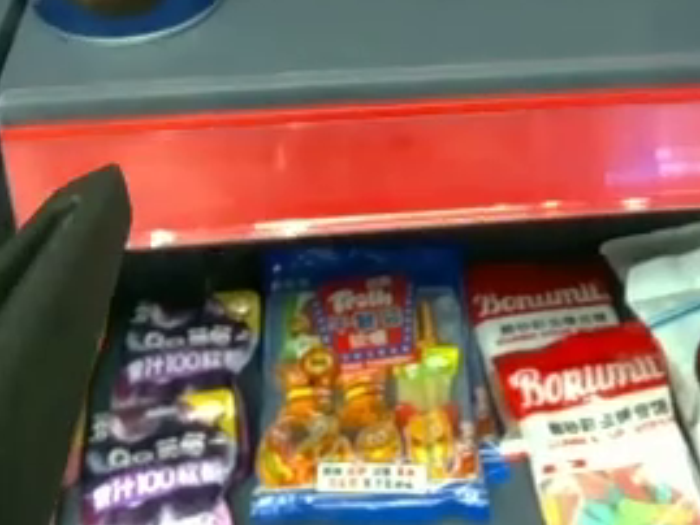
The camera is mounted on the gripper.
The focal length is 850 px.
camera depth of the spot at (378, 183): 0.266 m
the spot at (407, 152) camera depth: 0.263 m
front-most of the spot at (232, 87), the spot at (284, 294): The spot at (232, 87)
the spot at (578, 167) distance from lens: 0.266 m
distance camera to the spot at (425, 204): 0.269 m
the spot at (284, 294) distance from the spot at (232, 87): 0.433 m
